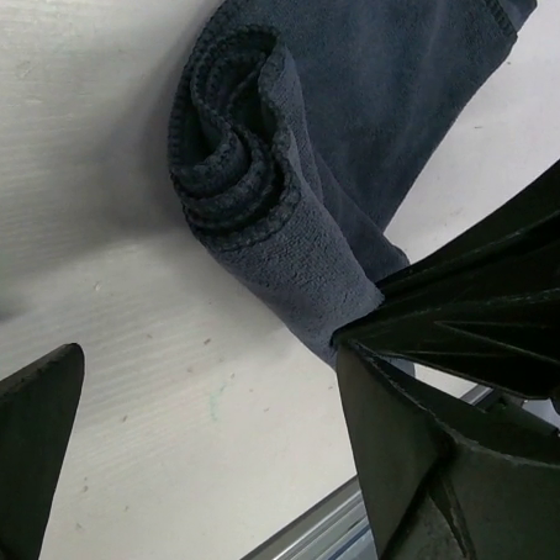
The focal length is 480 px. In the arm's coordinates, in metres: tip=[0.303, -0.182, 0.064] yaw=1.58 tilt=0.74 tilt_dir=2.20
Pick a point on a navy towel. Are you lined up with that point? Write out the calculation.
Navy towel: at (329, 78)
Going straight down, the gripper lands at: (132, 283)
Error right in the image ~ 0.092 m
Error up in the image ~ 0.072 m
Image right, in the arm's axes = (cos(yaw), sin(yaw)) = (cos(1.58), sin(1.58)) = (-0.009, 1.000)
Image up, in the arm's axes = (-sin(yaw), cos(yaw)) = (-1.000, -0.009)
Move = error right * image right + error up * image up = 0.092 * (-0.009, 1.000) + 0.072 * (-1.000, -0.009) = (-0.073, 0.091) m
New position = tip + move = (0.303, -0.182) + (-0.073, 0.091) = (0.230, -0.091) m
Length of the move = sqrt((-0.073)**2 + 0.091**2) = 0.117 m
Lined up (within 0.02 m)? 0.117 >= 0.02, so no
